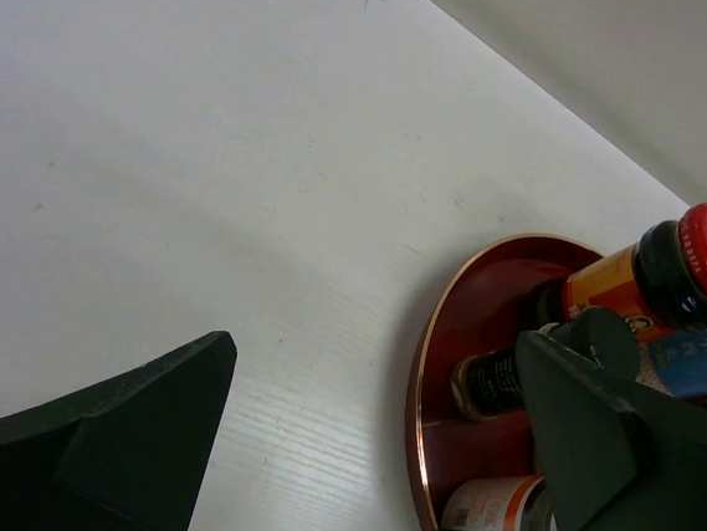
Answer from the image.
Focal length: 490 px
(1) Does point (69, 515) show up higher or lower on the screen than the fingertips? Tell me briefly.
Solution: In the 2D image, point (69, 515) appears lower than the fingertips.
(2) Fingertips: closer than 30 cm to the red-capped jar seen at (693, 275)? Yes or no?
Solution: yes
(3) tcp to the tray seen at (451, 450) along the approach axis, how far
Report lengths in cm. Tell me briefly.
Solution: That'd be 2.6 cm.
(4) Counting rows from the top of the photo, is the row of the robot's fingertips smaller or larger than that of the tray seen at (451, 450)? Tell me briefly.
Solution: The row number is smaller for the robot's fingertips.
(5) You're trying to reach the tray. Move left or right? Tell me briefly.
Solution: The tray? right.
